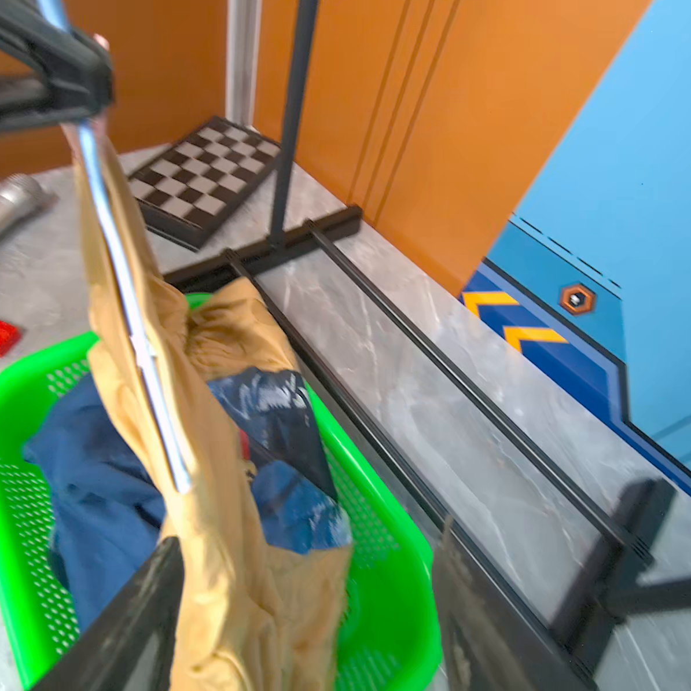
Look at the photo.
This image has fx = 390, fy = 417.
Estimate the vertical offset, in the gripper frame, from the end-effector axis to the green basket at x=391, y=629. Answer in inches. Move 9.9 in down.
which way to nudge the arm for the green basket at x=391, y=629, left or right The answer is right.
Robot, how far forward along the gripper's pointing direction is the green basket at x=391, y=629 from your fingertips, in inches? 4.7 in or so.
